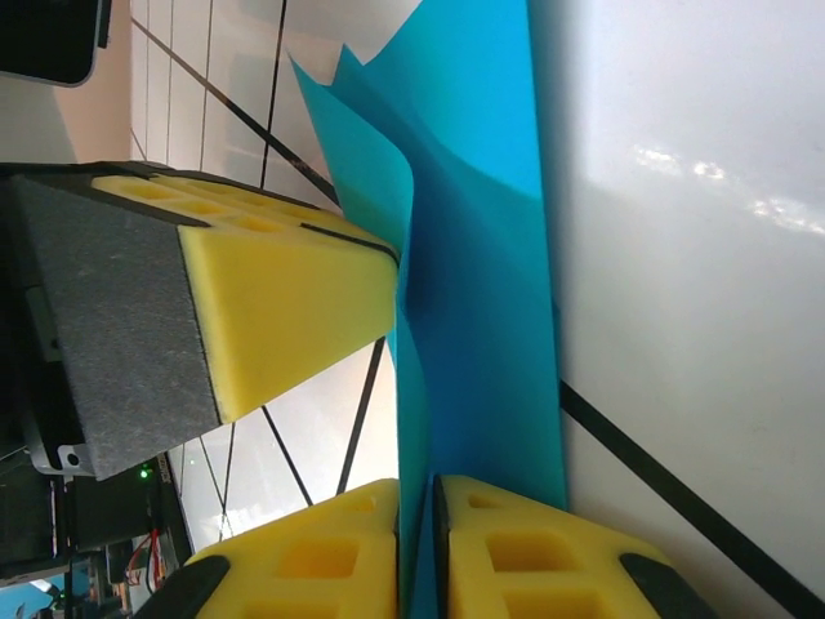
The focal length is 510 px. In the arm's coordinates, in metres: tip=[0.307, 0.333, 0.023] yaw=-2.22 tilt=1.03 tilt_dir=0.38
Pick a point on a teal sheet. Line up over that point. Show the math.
Teal sheet: pixel (428, 136)
Where the gripper would land: (428, 501)
Error right in the picture ≈ -0.004 m
Error up in the picture ≈ 0.070 m
Picture right, in the arm's axes = (cos(yaw), sin(yaw)) = (cos(-2.22), sin(-2.22)) = (-0.605, -0.797)
Picture up, in the arm's axes = (-sin(yaw), cos(yaw)) = (0.797, -0.605)
Move = error right × picture right + error up × picture up = -0.004 × (-0.605, -0.797) + 0.070 × (0.797, -0.605) = (0.058, -0.039) m
Target = tip + move = (0.307, 0.333) + (0.058, -0.039) = (0.365, 0.294) m
Distance to move = √(0.058² + (-0.039)²) = 0.070 m
Lined up to begin with (within 0.02 m)? 0.070 ≥ 0.02, so no
